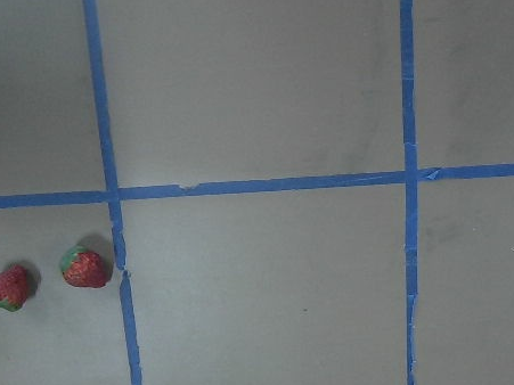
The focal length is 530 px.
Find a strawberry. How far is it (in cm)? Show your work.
Position in the image: (7, 289)
Edges: (0, 274), (18, 309)
Size in pixels = sqrt((18 - 0)**2 + (309 - 274)**2) = 39 px
Real size ~ 3.1 cm
Depth = focal length * real size / size in pixels = 530 * 3.1 / 39 = 42.1 cm
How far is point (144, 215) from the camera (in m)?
0.43
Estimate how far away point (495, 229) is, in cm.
43.8
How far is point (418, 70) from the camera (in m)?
0.41
